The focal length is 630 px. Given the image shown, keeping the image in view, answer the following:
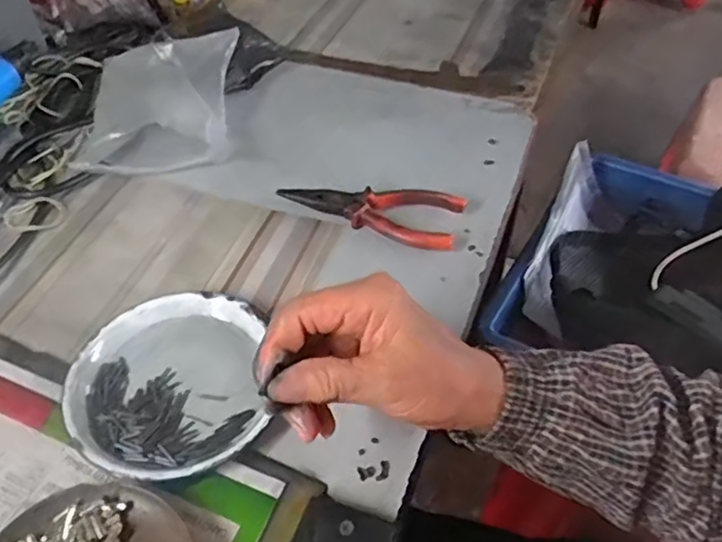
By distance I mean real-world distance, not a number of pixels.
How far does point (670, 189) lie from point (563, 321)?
18.8 cm

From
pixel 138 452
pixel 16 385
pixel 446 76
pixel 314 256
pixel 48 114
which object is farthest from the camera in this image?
pixel 446 76

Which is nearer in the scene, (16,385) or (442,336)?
(442,336)

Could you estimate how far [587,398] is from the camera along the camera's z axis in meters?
0.338

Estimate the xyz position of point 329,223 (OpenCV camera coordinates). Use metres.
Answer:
(-0.026, -0.038, 0.498)

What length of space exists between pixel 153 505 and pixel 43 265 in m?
0.234

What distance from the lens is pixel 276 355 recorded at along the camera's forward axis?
0.296m

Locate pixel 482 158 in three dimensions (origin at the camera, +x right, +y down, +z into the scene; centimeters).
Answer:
(10.8, -10.1, 56.7)

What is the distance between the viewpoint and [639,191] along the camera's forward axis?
0.671 m

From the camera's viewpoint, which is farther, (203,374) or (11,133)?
(11,133)

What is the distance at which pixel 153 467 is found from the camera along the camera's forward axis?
351 millimetres

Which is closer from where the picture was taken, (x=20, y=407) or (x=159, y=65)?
(x=20, y=407)

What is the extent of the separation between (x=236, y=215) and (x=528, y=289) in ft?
0.898

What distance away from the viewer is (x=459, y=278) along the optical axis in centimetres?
46.0

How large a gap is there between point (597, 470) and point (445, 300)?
16.1 centimetres

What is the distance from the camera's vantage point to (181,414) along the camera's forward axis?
38.0 centimetres

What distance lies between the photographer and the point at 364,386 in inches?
11.46

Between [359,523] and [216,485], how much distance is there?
0.277ft

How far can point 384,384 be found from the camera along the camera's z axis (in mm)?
291

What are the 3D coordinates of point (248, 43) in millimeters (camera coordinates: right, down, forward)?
(-117, -236, 649)

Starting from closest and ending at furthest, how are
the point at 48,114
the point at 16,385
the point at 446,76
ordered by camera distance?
the point at 16,385
the point at 48,114
the point at 446,76

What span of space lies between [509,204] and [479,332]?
10.7cm

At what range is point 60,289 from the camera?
45.7 centimetres
